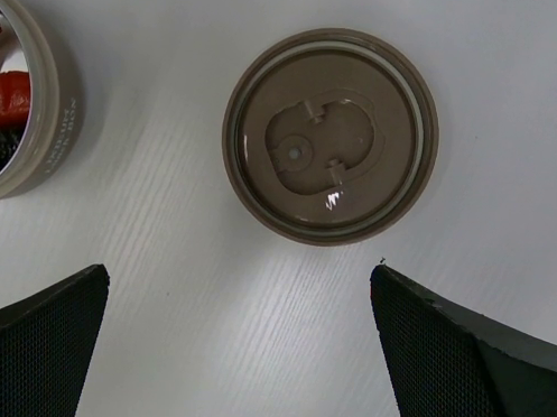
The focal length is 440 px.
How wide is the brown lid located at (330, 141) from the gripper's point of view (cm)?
11.9 cm.
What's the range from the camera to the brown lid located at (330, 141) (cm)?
25.2 cm.
